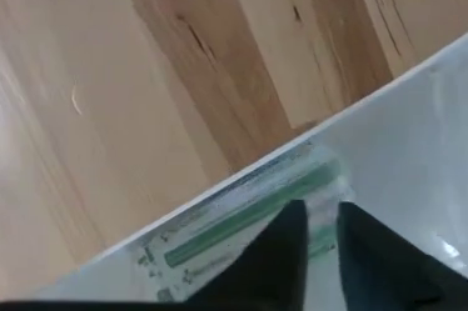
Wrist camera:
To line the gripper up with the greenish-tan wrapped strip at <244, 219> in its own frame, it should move 30 mm left and 31 mm down.
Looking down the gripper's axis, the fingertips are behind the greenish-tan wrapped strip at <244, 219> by 59 mm.
